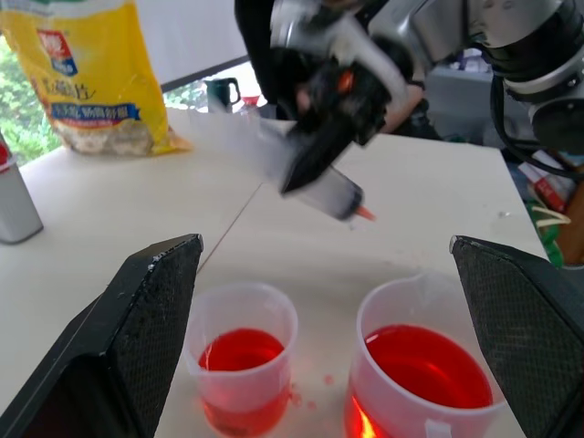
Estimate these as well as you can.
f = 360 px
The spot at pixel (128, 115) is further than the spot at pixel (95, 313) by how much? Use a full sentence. The extra depth of the spot at pixel (128, 115) over the spot at pixel (95, 313) is 0.480 m.
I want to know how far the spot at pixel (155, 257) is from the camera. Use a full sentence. In camera coordinates, the spot at pixel (155, 257) has a depth of 0.075 m.
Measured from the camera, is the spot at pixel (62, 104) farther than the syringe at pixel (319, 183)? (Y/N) Y.
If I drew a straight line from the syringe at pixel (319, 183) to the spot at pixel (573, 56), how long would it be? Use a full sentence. Between the syringe at pixel (319, 183) and the spot at pixel (573, 56), the distance is 0.199 m.
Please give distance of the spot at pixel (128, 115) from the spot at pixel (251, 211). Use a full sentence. As the crow flies, the spot at pixel (128, 115) to the spot at pixel (251, 211) is 0.253 m.
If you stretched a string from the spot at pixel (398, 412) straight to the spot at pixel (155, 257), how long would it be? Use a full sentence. The 3D distance between the spot at pixel (398, 412) and the spot at pixel (155, 257) comes to 0.162 m.
